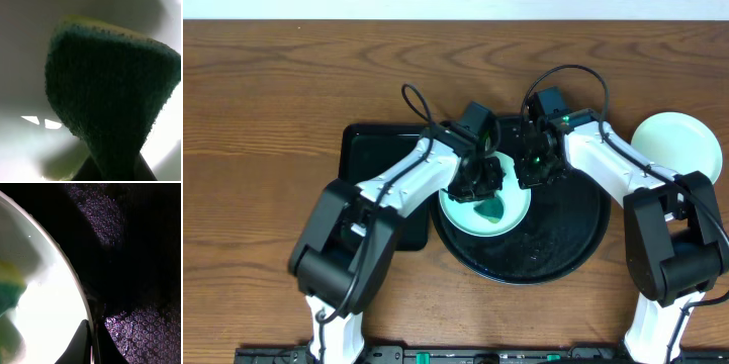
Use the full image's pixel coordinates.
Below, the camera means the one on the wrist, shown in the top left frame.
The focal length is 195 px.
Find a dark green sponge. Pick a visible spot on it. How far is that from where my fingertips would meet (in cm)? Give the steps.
Where the fingertips would meet: pixel (112, 153), depth ≈ 9.5 cm
Dark green sponge: pixel (113, 90), depth ≈ 6.5 cm
Ahead = object depth − fingertip depth = 6.5 − 9.5 = -3.0 cm
Right of the fingertips ≈ 0.1 cm
Down from the fingertips ≈ -3.2 cm
Straight-line distance = √(ahead² + right² + down²) = √((-3.0)² + 0.1² + (-3.2)²) = 4.4 cm
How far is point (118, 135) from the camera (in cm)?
6.9
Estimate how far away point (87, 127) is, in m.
0.069
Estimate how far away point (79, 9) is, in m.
0.080
